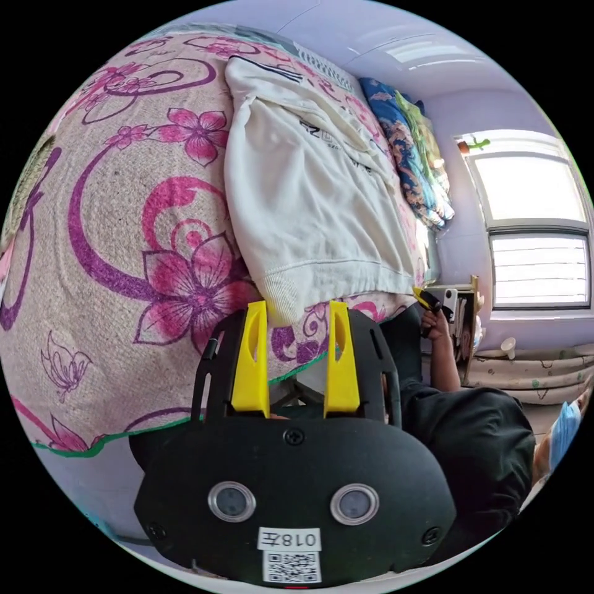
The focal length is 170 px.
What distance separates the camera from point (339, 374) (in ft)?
0.239

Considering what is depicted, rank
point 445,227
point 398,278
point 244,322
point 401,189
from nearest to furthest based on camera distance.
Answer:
1. point 244,322
2. point 398,278
3. point 401,189
4. point 445,227

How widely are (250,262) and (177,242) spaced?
7.6 centimetres

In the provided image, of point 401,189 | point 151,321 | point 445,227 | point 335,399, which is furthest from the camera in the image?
point 445,227

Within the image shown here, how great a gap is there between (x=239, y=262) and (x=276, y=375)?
0.547 ft

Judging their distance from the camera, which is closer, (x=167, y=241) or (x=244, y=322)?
(x=244, y=322)

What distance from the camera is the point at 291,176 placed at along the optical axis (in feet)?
0.656

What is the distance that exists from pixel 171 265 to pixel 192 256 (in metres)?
0.022

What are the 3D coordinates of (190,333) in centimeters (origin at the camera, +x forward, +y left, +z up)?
(14.7, 10.5, -3.0)

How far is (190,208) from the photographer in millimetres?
141

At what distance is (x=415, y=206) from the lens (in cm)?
69.5

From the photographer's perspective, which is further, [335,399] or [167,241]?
[167,241]

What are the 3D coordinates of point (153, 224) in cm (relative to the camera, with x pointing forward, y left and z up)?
(11.9, 13.7, 7.3)

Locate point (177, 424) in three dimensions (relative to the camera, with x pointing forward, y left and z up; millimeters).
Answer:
(149, 149, -150)

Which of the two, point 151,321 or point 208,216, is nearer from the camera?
point 151,321

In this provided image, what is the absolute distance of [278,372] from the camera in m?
0.243

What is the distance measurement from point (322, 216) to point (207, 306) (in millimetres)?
207

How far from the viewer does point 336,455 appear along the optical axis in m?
0.040

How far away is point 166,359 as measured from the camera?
132 millimetres

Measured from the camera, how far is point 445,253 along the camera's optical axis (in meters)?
1.047

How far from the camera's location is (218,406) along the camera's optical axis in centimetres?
5.9

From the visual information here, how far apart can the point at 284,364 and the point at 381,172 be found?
24.23 inches

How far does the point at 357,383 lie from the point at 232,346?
6.4 centimetres
